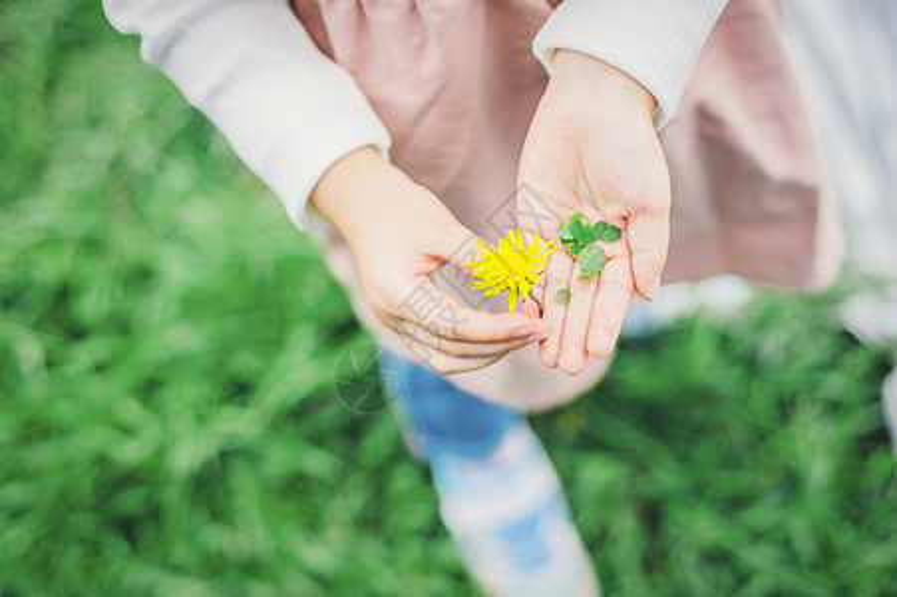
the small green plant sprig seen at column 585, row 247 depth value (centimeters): 47.7
